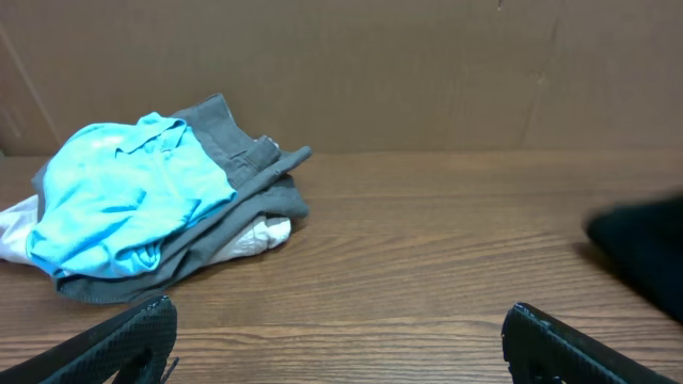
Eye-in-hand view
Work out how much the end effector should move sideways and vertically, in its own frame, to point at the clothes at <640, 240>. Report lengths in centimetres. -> 29.5 centimeters to the right, 11.9 centimeters down
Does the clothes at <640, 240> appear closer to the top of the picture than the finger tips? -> yes
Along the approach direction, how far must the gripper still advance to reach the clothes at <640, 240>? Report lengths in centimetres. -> approx. 21.4 centimeters
